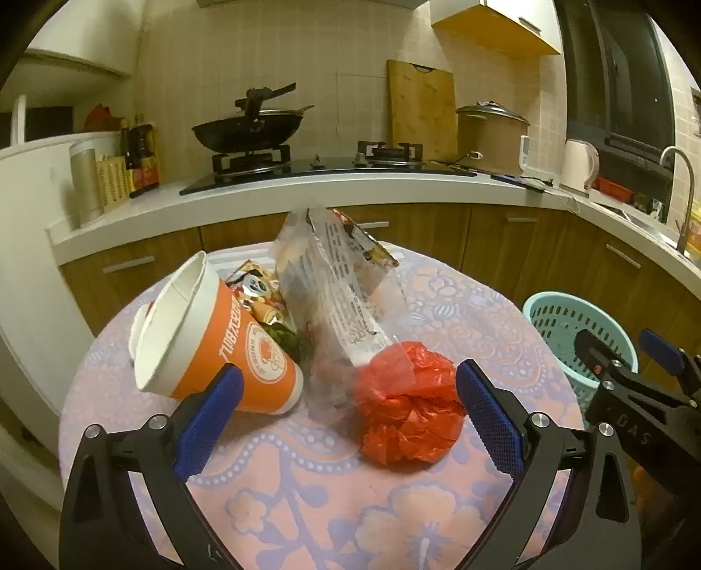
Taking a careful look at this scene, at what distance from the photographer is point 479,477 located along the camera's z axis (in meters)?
0.146

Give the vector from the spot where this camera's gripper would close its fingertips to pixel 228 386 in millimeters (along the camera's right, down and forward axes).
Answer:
(-47, 3, -38)

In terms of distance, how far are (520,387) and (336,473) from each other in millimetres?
187

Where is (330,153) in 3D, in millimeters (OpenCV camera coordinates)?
(-78, -534, 952)

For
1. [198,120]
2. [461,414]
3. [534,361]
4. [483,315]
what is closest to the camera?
[461,414]

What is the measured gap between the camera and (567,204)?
62.8cm

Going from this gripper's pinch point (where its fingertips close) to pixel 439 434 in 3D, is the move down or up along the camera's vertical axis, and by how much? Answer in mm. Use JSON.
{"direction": "down", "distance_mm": 58}

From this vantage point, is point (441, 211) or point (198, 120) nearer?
point (441, 211)

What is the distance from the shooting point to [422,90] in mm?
856

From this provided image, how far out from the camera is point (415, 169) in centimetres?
57.7

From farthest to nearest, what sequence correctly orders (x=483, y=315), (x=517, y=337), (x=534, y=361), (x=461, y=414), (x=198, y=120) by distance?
(x=198, y=120) > (x=483, y=315) > (x=517, y=337) > (x=534, y=361) > (x=461, y=414)

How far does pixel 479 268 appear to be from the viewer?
0.688 meters

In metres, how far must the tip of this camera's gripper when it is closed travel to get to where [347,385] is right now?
0.056

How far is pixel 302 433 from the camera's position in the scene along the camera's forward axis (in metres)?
0.185

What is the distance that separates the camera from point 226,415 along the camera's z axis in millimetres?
88

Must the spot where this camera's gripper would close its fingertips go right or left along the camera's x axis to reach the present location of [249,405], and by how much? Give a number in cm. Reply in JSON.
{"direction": "left", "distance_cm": 6.8}

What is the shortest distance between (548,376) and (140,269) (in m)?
0.683

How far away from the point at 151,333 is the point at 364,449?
16.1 centimetres

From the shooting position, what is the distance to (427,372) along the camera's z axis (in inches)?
6.29

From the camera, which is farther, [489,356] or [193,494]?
[489,356]

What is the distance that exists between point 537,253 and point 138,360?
0.984m

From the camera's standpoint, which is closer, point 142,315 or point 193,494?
point 193,494

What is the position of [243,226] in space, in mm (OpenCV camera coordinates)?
(-198, -118, 459)

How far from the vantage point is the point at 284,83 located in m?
0.756

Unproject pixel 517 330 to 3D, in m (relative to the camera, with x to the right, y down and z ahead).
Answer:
(0.202, 0.048, 0.277)

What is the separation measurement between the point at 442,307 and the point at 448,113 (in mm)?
1037

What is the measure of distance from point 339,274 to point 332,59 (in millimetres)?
1038
